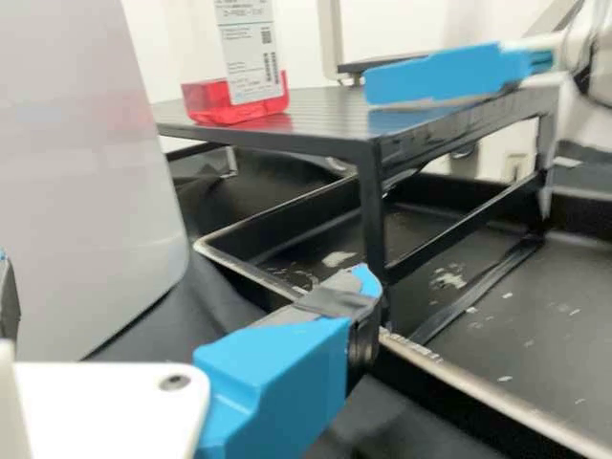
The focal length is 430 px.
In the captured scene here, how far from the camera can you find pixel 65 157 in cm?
28.0

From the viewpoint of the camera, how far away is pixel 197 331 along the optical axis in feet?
1.06

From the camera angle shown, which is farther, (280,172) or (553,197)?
(280,172)

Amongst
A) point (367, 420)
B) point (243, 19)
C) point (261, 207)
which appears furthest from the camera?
point (261, 207)

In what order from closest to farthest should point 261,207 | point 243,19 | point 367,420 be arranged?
point 367,420 → point 243,19 → point 261,207

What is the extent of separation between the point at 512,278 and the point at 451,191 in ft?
0.47

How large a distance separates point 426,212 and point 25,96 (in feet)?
1.25

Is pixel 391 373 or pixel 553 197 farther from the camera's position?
pixel 553 197

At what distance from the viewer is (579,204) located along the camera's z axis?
37.4 centimetres

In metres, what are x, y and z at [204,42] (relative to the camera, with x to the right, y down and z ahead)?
(-0.073, -0.137, 0.314)

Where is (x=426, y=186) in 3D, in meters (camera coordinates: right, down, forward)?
(0.139, -0.050, 0.487)

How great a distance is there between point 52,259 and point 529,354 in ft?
1.01

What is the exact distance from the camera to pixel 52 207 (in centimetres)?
27.5

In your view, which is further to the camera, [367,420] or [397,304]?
[397,304]

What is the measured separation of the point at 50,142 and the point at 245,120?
0.13 m

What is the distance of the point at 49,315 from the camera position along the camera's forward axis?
28.1cm

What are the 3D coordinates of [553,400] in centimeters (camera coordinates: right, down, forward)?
(13.5, 9.2, 23.5)

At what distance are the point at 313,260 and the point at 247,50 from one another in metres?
0.20

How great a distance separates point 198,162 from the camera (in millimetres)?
780

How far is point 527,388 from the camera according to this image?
245 millimetres

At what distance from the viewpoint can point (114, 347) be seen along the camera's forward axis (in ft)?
1.06

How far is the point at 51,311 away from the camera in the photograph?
28.1 cm

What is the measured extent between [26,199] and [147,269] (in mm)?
109
